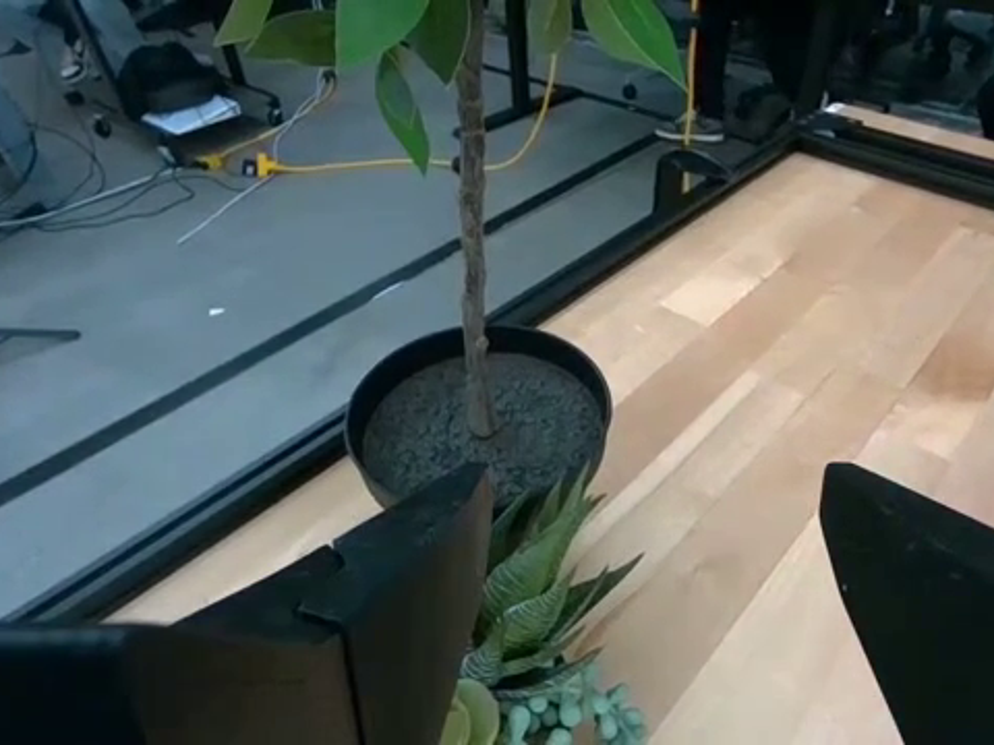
**Question:** Nearest to the fingers out of the small succulent at 533,663 and the plant pot at 481,423?
**Answer:** the small succulent

